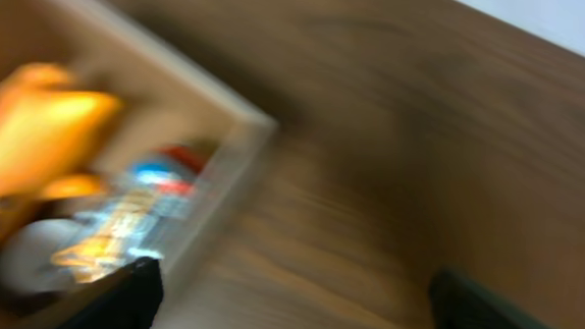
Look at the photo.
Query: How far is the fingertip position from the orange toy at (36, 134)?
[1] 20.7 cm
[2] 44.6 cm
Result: [1] 20.7 cm
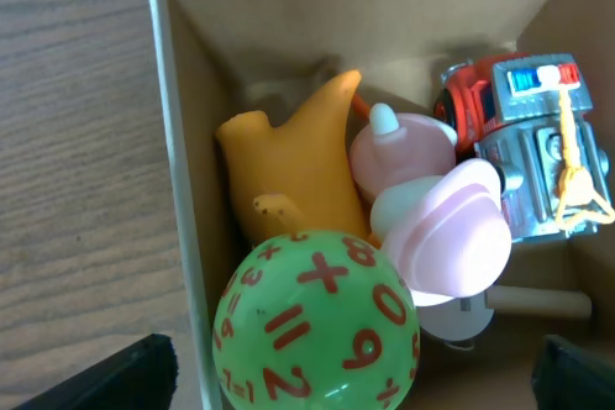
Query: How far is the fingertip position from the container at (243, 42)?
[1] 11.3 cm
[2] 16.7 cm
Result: [2] 16.7 cm
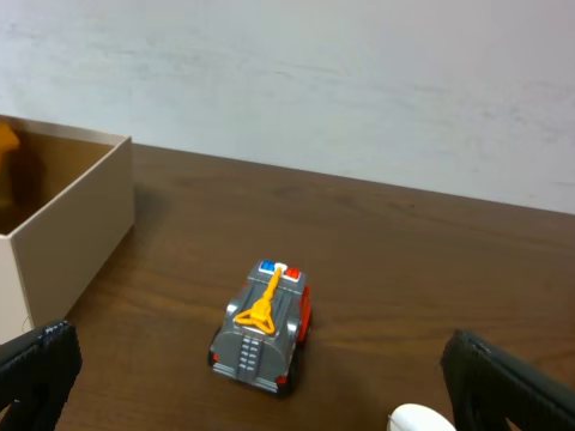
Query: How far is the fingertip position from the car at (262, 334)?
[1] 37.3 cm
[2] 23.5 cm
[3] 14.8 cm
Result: [3] 14.8 cm
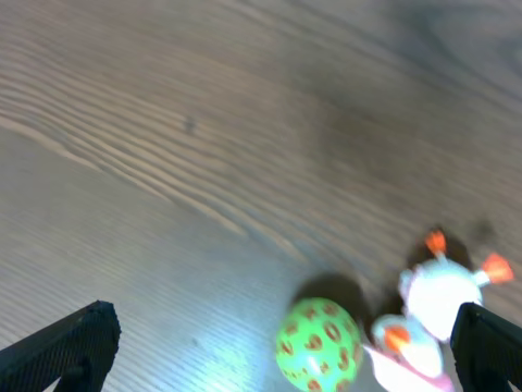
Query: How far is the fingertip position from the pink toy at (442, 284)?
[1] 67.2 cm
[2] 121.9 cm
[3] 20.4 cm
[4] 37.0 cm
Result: [3] 20.4 cm
